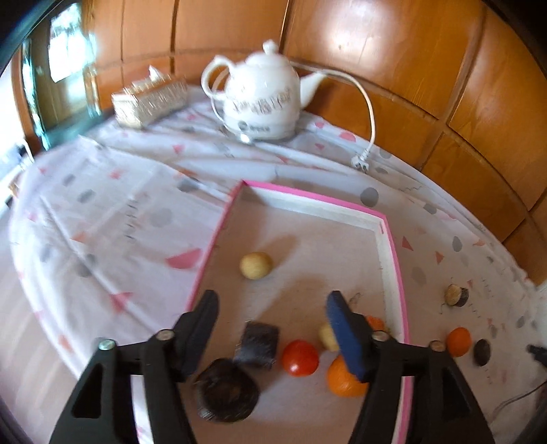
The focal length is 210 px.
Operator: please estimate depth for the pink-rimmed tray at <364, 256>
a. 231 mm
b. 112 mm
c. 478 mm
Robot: a.
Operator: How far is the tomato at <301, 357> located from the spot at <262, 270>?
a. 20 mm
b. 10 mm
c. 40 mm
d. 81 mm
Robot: d.
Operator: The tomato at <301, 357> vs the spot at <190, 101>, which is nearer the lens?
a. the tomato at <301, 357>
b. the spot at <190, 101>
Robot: a.
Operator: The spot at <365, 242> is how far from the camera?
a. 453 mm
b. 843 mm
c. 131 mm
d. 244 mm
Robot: d.
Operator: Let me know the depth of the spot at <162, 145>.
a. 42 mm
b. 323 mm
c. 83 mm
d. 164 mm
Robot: b.
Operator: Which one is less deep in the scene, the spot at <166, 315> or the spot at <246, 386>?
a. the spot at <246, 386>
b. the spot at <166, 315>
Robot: a.
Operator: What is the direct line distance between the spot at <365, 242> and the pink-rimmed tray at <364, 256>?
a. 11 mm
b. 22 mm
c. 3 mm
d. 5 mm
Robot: b.
